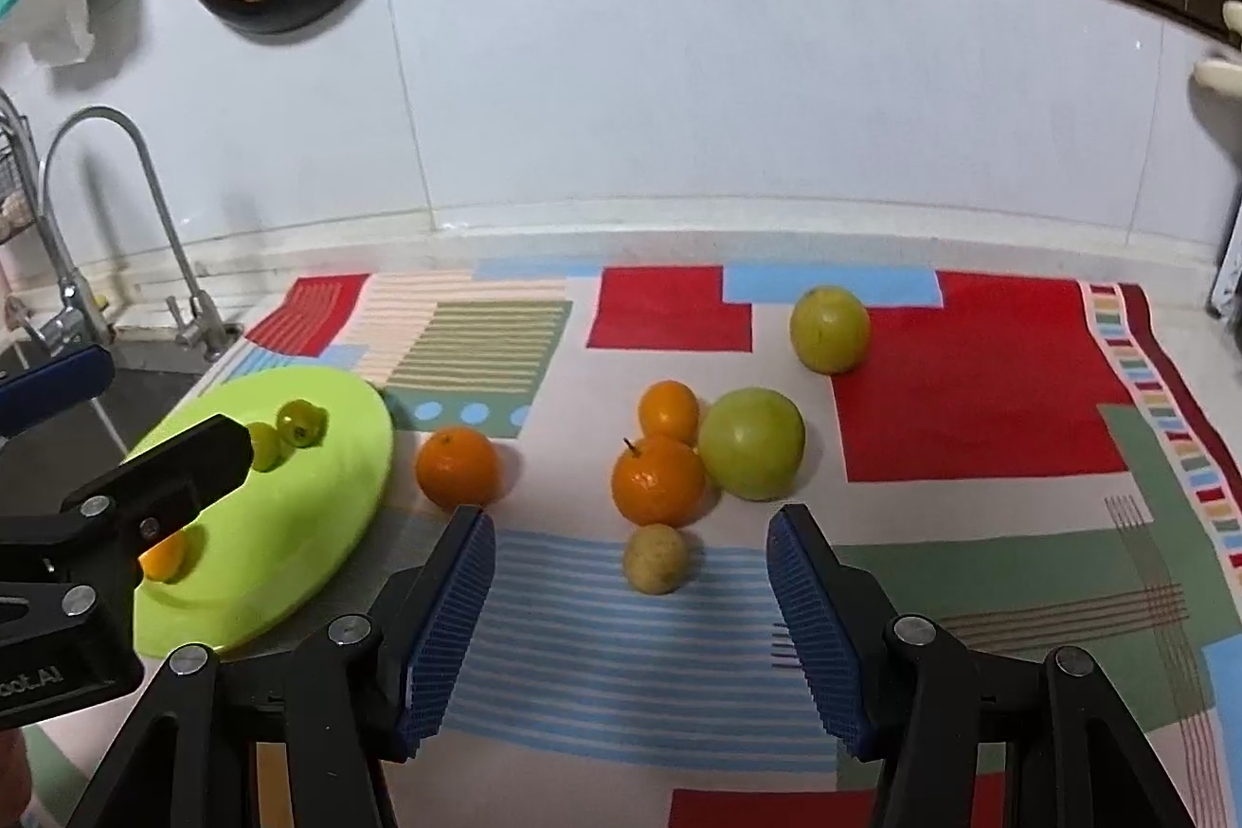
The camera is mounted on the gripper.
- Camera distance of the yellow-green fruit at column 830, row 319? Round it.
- about 31 centimetres
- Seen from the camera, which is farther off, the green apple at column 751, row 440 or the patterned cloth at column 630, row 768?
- the green apple
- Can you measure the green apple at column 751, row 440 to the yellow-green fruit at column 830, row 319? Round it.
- about 11 centimetres
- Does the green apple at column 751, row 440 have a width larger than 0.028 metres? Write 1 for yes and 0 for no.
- 1
